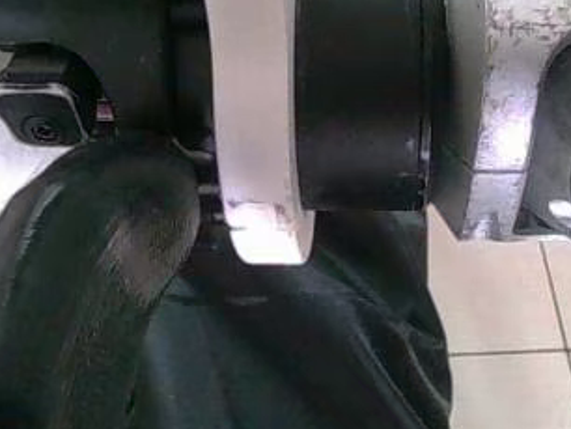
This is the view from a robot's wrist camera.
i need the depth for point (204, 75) Approximately 101mm
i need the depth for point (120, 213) Approximately 76mm
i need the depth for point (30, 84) Approximately 98mm
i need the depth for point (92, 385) Approximately 69mm
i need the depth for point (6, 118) Approximately 103mm
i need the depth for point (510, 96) Approximately 98mm
